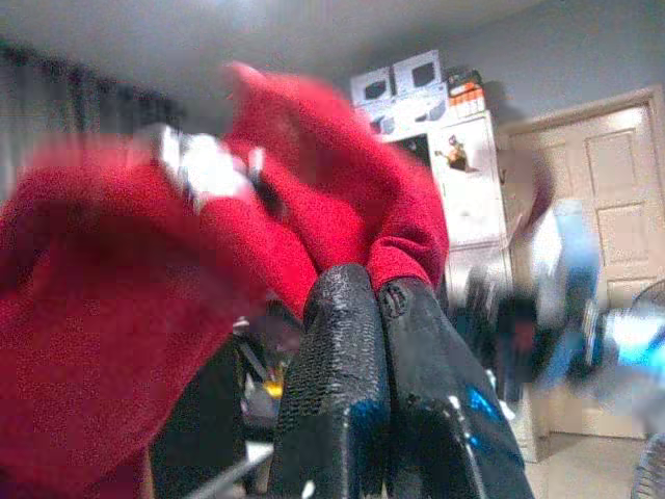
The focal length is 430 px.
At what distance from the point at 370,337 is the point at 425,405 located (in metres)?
0.013

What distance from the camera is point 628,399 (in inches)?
10.41

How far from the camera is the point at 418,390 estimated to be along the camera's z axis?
0.190 feet

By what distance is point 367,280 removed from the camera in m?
0.083

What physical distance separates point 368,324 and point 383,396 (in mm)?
12

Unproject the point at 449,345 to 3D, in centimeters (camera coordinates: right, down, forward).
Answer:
(1.8, 1.5, 6.5)

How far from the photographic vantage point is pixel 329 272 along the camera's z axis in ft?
0.276

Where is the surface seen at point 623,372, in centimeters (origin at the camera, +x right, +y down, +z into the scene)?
(17.9, 7.5, 25.7)

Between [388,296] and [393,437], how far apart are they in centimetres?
2.5

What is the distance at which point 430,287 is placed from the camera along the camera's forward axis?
0.271 ft

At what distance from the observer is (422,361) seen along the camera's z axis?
2.42 inches

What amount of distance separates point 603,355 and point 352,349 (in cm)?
25.8

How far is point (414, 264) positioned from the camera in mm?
92

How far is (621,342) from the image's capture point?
0.835ft

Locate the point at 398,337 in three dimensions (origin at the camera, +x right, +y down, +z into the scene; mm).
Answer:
(10, 14, 67)

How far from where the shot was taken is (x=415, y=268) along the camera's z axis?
89 mm
